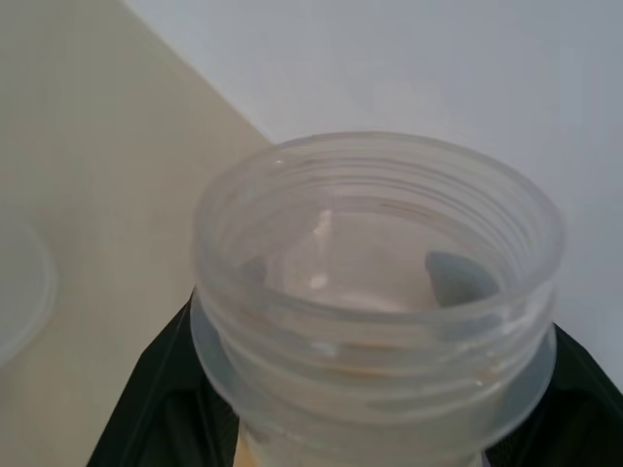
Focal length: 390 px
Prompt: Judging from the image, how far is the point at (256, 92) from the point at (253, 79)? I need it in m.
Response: 0.017 m

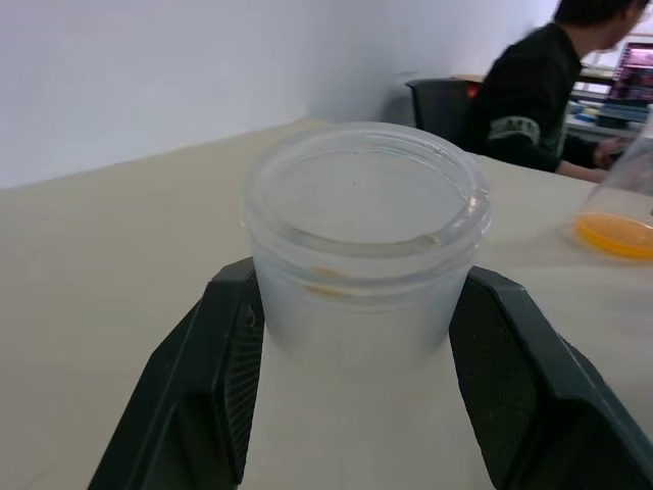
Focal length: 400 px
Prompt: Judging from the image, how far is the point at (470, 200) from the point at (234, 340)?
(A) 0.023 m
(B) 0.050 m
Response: B

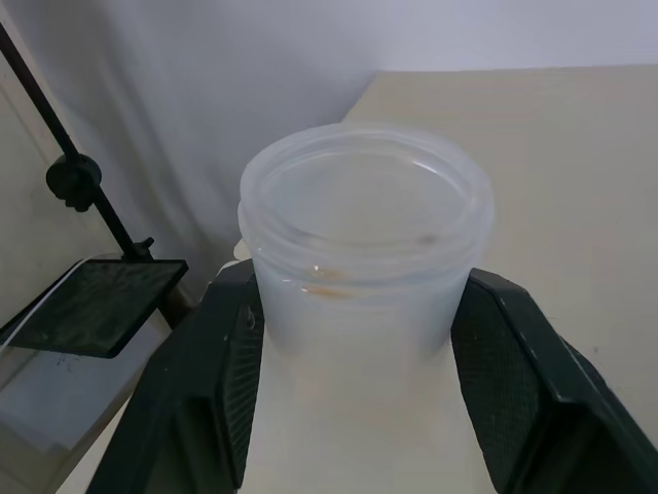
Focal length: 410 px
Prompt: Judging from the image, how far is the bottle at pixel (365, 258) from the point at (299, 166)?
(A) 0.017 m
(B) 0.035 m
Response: B

